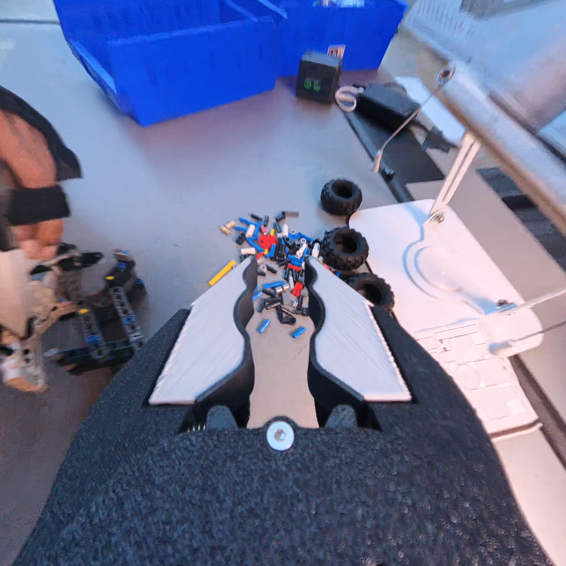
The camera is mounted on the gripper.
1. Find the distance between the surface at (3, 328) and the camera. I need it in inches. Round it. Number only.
6
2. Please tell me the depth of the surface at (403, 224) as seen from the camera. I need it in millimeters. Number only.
329
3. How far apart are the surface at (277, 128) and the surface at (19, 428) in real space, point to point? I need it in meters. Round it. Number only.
0.49
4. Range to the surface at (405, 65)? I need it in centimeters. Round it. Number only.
58
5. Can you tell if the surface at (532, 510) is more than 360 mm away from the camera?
No
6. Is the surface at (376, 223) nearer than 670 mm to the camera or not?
Yes
